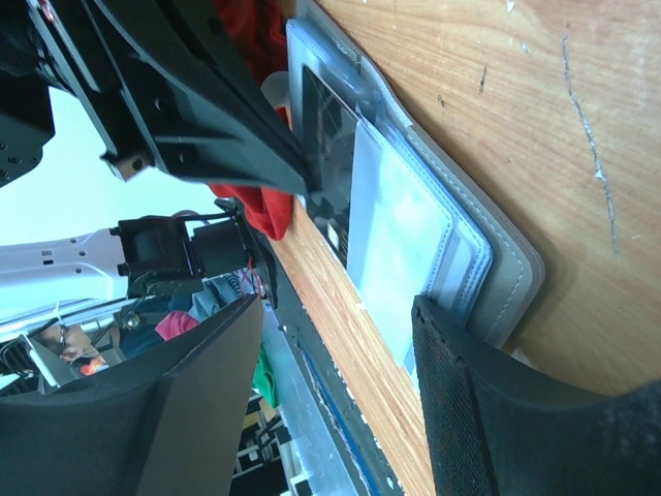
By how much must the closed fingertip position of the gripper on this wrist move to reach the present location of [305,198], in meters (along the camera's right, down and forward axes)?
(-0.014, -0.044, 0.083)

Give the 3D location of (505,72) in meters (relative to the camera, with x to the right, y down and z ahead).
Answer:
(0.039, -0.039, 0.096)

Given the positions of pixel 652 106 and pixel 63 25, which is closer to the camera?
pixel 652 106

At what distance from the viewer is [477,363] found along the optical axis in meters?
0.085

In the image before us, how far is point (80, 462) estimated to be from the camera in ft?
0.183

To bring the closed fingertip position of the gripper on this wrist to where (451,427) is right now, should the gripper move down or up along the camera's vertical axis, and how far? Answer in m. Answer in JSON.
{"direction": "down", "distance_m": 0.017}

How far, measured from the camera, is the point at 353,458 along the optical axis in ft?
1.147

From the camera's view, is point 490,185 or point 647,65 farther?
point 490,185

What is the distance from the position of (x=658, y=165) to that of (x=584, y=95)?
0.062 ft

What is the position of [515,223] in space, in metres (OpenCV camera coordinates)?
(0.045, -0.006, 0.106)

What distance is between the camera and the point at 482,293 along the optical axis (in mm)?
115

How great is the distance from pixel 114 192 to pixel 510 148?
784 millimetres

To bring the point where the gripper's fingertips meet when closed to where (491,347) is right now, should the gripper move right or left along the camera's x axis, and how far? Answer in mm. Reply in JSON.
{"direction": "right", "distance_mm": 34}

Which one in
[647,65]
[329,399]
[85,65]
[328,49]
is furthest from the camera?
[329,399]

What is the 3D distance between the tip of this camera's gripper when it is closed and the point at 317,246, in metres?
0.141

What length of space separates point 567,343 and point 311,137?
0.134m

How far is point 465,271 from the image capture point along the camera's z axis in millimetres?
116

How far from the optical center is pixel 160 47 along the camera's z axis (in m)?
0.183

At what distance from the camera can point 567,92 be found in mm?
83

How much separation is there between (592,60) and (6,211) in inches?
33.36

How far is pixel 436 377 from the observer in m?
0.103

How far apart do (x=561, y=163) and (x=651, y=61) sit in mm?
25

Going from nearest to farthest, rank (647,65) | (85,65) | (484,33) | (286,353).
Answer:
(647,65) → (484,33) → (85,65) → (286,353)

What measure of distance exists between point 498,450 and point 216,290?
0.913 metres

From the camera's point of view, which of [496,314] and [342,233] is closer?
[496,314]

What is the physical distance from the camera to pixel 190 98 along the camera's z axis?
0.665ft

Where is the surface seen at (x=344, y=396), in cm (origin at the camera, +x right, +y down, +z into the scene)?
(1.1, 11.4, 34.1)
